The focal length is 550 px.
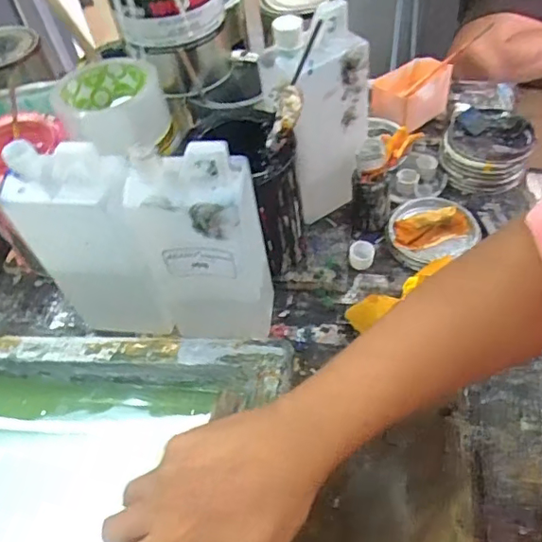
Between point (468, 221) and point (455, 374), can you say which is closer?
point (455, 374)

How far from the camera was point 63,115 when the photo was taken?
51.1 centimetres

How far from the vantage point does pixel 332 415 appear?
33.6 centimetres

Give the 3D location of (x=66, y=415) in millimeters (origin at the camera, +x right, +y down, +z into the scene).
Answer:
(-185, 132, 513)

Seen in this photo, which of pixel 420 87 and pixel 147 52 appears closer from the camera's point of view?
pixel 147 52

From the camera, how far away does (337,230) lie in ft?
2.073

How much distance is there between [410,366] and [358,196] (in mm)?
296

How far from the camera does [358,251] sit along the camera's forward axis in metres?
0.621

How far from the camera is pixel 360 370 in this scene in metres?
0.345

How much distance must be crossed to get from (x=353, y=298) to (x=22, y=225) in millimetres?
324

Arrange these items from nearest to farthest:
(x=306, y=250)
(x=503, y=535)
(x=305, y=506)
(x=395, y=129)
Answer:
(x=305, y=506) → (x=503, y=535) → (x=306, y=250) → (x=395, y=129)

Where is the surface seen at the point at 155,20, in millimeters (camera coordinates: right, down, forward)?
(-105, -229, 522)

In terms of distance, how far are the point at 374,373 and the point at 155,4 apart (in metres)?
0.386

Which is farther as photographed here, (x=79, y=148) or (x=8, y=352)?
(x=8, y=352)

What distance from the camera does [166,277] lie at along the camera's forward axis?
506mm

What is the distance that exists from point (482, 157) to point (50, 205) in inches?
18.75

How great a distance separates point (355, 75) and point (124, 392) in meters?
0.371

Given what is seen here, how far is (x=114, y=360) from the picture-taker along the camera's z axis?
19.56 inches

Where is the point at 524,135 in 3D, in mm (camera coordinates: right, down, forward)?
(312, -166, 664)

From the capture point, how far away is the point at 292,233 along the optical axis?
571mm

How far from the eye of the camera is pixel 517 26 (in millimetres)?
1349

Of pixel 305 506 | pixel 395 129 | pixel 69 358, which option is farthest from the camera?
pixel 395 129

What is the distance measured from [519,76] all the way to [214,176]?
4.500 ft
